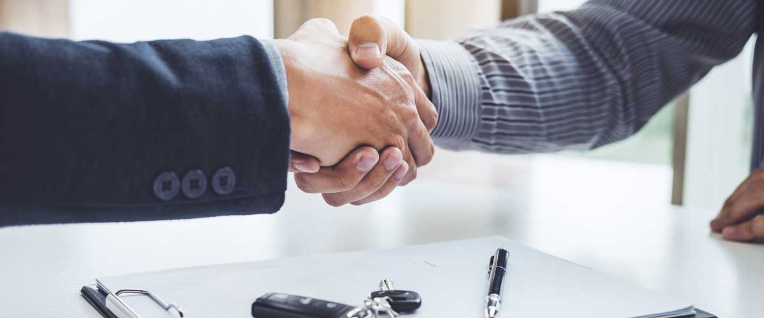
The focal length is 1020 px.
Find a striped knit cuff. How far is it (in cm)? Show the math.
Location: (453, 92)
Edge pixels: (444, 41), (461, 149)
Size in the image = sqrt((461 - 444)^2 + (149 - 41)^2) = 109 px
Real size: about 9.2 cm
Distance = focal length * real size / size in the image = 1020 * 9.2 / 109 = 86.1 cm
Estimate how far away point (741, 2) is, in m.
0.918
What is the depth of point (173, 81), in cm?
57.7
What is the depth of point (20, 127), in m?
0.536
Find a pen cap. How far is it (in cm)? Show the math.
Location: (497, 271)
Edge pixels: (493, 293), (502, 248)
Size in the image = sqrt((502 - 493)^2 + (293 - 248)^2) = 46 px
Real size: about 2.7 cm
Distance = focal length * real size / size in the image = 1020 * 2.7 / 46 = 59.9 cm
